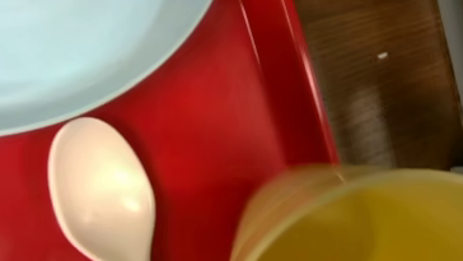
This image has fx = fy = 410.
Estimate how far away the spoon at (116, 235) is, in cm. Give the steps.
Physical size: about 2.7 cm
Opposite edges: (83, 252), (154, 216)
Apparent size = sqrt((154 - 83)^2 + (252 - 216)^2) = 80 px
Depth = focal length * physical size / apparent size = 410 * 2.7 / 80 = 13.8 cm
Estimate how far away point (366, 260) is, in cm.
13.7
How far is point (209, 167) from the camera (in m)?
0.17
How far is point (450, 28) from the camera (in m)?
0.21
